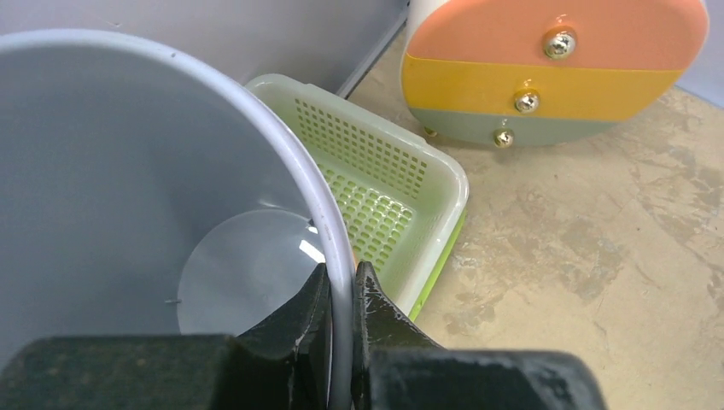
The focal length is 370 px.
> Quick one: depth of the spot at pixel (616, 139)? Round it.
Roughly 0.45 meters.
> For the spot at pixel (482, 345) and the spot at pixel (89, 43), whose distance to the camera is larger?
The spot at pixel (482, 345).
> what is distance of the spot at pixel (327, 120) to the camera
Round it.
Roughly 0.40 meters.
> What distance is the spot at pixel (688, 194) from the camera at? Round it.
Roughly 0.43 meters.
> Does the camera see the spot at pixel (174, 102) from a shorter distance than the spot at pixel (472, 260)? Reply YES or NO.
YES.
